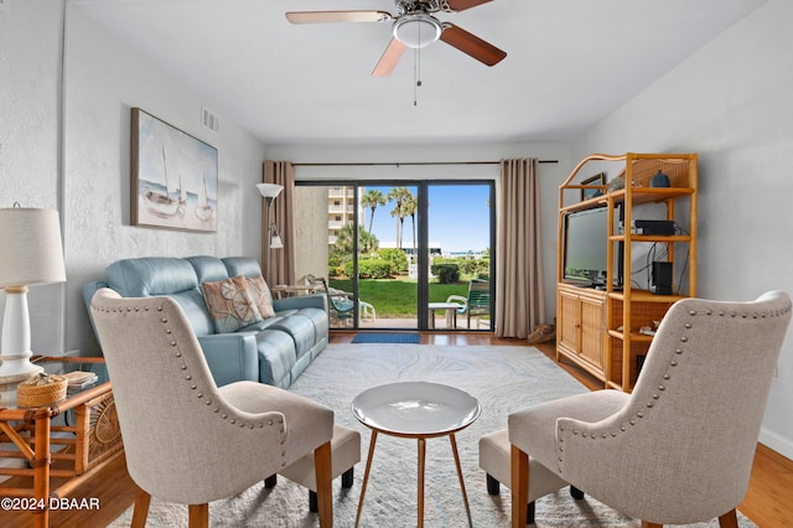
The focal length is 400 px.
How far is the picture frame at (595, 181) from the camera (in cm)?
452.3
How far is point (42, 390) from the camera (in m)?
1.419
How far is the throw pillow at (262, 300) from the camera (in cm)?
368.4
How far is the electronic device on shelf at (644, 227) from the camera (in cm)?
275.2
